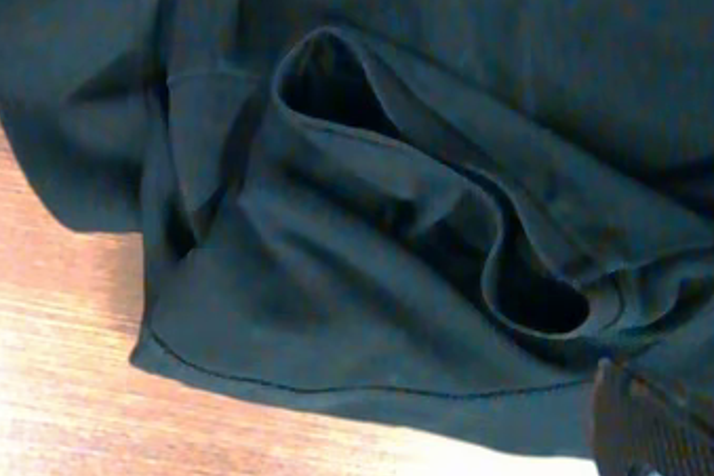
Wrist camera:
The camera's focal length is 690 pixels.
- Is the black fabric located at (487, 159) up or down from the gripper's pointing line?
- down
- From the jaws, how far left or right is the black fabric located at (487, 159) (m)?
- right 0.08m
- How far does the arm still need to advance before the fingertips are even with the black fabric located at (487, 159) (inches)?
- approx. 5in
